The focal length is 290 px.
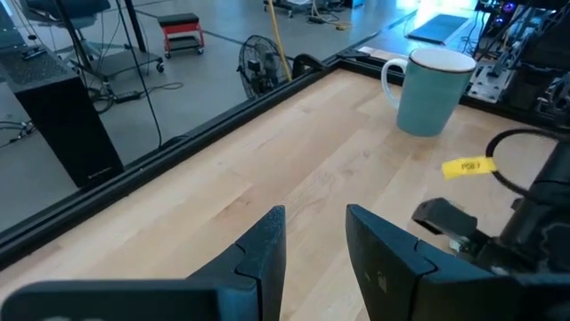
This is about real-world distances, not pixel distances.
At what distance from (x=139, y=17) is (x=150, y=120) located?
95.89 inches

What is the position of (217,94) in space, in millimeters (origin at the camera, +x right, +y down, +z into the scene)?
(-593, -593, 2456)

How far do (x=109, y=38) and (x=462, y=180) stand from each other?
12.062ft

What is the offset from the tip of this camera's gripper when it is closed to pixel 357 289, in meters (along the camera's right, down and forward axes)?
(0.058, 0.103, 0.170)

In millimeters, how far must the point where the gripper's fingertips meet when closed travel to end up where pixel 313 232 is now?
229

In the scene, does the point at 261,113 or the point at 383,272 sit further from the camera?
the point at 261,113

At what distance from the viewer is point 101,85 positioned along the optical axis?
2482 millimetres

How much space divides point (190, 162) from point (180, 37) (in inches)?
126.57

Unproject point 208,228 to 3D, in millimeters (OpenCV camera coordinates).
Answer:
(-90, 75, 332)

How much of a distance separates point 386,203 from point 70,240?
37.0 centimetres

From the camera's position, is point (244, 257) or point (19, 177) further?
point (19, 177)

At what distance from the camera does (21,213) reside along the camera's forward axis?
1453mm

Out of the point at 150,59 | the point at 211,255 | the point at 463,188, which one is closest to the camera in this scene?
the point at 211,255

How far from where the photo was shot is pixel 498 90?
0.571 metres

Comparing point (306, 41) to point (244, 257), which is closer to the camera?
point (244, 257)

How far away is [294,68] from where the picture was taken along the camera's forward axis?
67.6 centimetres

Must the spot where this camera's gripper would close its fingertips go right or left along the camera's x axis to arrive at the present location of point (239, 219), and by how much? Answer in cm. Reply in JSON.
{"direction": "left", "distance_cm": 6.7}

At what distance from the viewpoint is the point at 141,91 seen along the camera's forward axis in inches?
97.60

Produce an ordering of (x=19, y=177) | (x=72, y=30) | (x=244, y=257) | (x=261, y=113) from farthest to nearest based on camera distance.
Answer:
(x=72, y=30), (x=19, y=177), (x=261, y=113), (x=244, y=257)

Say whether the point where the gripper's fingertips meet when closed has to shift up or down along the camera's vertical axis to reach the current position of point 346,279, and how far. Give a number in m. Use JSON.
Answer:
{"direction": "down", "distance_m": 0.096}

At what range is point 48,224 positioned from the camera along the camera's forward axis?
31.0cm

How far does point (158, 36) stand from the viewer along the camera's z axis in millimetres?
3425

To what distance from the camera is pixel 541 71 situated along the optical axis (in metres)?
0.485

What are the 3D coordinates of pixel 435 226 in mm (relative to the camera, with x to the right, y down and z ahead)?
(116, 49, 225)

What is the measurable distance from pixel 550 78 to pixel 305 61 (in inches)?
17.81

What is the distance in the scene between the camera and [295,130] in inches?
19.23

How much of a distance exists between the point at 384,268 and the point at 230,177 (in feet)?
1.116
